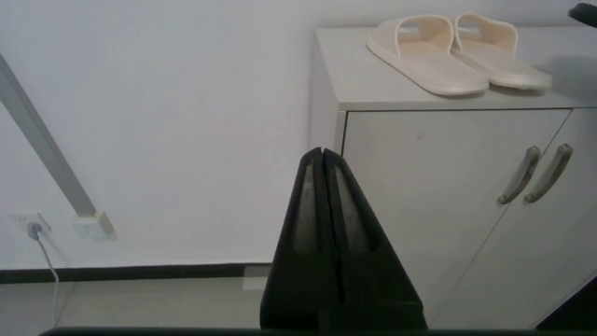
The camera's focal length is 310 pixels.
The estimated depth of the spot at pixel (238,203) from the camera is 825 mm.
The spot at pixel (442,217) sits 460 mm from the camera.
The distance between the lens and the spot at pixel (258,270) is 1015 mm.
A straight line from the spot at pixel (423,224) to the spot at pixel (258,270) would be 684 mm long.
As far as I can tell, the spot at pixel (204,254) is 957 mm from the camera.
The camera sees the spot at pixel (278,176) at a depth of 772 mm.
